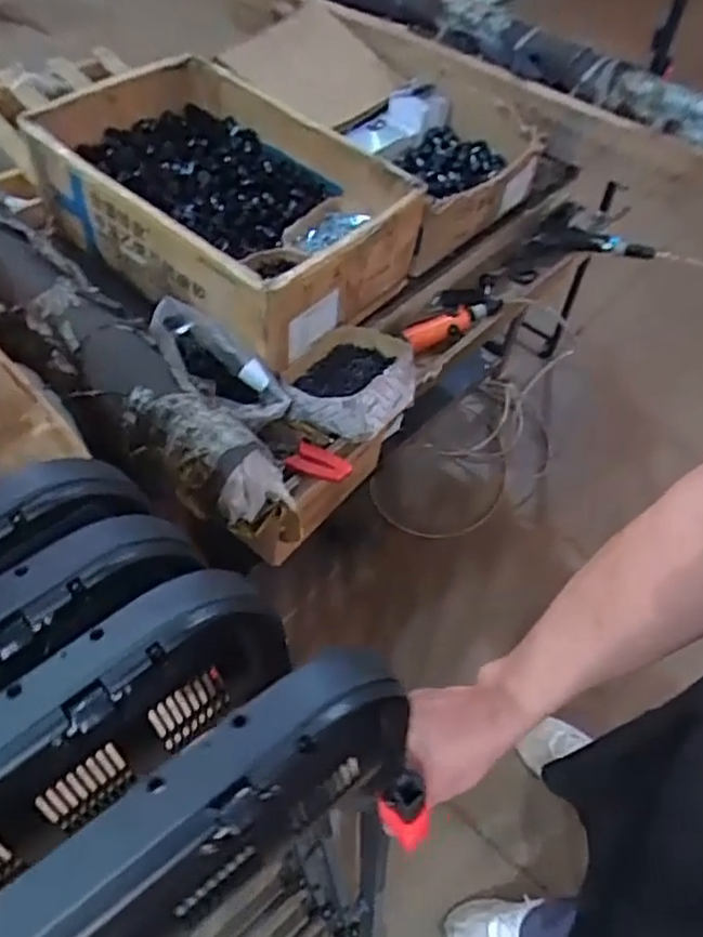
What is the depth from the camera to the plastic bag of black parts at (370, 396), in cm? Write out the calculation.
Edges: (286, 388), (416, 388)
Actual size across the line of sight ≈ 18.0 cm
Apparent size = 416 − 286 = 130 px
Focal length ≈ 700 px
Distance from the camera = focal length × actual size ÷ apparent size = 700 × 18.0 ÷ 130 = 96.9 cm
